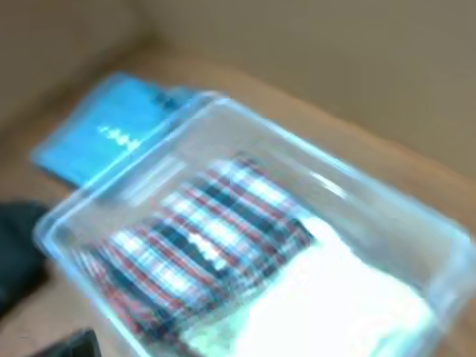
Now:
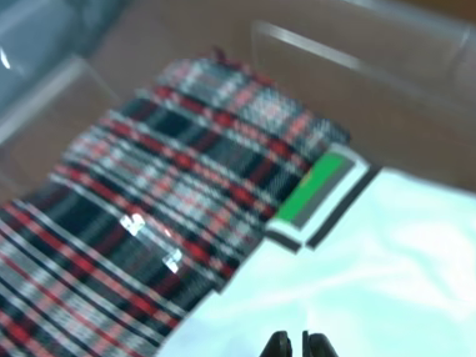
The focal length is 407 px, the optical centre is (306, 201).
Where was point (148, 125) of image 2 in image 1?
[202, 190]
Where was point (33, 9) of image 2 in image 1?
[153, 132]
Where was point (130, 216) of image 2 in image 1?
[190, 235]
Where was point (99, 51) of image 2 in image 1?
[180, 148]
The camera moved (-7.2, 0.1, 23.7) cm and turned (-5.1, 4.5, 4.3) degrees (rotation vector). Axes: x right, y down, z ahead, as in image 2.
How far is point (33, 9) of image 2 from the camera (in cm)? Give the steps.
In image 1: (153, 132)
Lens distortion: small
Without the rotation = (153, 132) rotated by (5.1, -4.5, -4.3) degrees = (106, 105)
Parallax in y = 105 - 9 = 96 px
Pixels from centre = 105 - 201 = -96 px
Depth = (focal length * move down - pixels from centre * move ahead) / parallax = (407 * 0.1 - (-96) * 23.7) / 96 = (40.7 - (-2275.2)) / 96 = 2315.9 / 96 = 24.1 cm
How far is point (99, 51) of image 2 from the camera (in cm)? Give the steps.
In image 1: (180, 148)
Lens distortion: small
Without the rotation = (180, 148) rotated by (5.1, -4.5, -4.3) degrees = (137, 120)
Parallax in y = 120 - 51 = 69 px
Pixels from centre = 120 - 201 = -81 px
Depth = (focal length * move down - pixels from centre * move ahead) / parallax = (407 * 0.1 - (-81) * 23.7) / 69 = (40.7 - (-1919.7)) / 69 = 1960.4 / 69 = 28.4 cm
